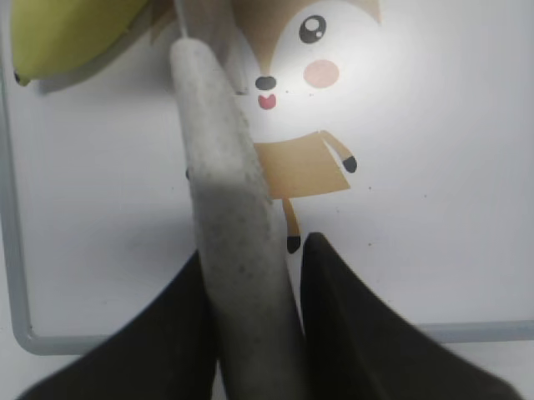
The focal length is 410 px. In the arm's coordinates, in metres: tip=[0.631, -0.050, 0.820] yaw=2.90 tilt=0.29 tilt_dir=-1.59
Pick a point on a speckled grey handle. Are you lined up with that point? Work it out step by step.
Speckled grey handle: at (229, 224)
Going straight down, the gripper lands at: (264, 270)
Error right in the image ≈ -0.006 m
Error up in the image ≈ 0.022 m
Image right, in the arm's axes = (cos(yaw), sin(yaw)) = (cos(2.90), sin(2.90)) = (-0.971, 0.239)
Image up, in the arm's axes = (-sin(yaw), cos(yaw)) = (-0.239, -0.971)
Move = error right × image right + error up × image up = -0.006 × (-0.971, 0.239) + 0.022 × (-0.239, -0.971) = (0.001, -0.023) m
New position = tip + move = (0.631, -0.050) + (0.001, -0.023) = (0.632, -0.073) m
Length of the move = √(0.001² + (-0.023)²) = 0.023 m
Lined up (within 0.02 m)? 0.023 ≥ 0.02, so no
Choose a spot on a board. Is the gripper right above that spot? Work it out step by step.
Board: at (467, 208)
Going straight down, the gripper lands at: (264, 270)
Error right in the image ≈ 0.078 m
Error up in the image ≈ 0.011 m
Image right, in the arm's axes = (cos(yaw), sin(yaw)) = (cos(2.90), sin(2.90)) = (-0.971, 0.239)
Image up, in the arm's axes = (-sin(yaw), cos(yaw)) = (-0.239, -0.971)
Move = error right × image right + error up × image up = 0.078 × (-0.971, 0.239) + 0.011 × (-0.239, -0.971) = (-0.078, 0.008) m
New position = tip + move = (0.631, -0.050) + (-0.078, 0.008) = (0.553, -0.042) m
Length of the move = √((-0.078)² + 0.008²) = 0.078 m
Lined up (within 0.02 m)? 0.078 ≥ 0.02, so no
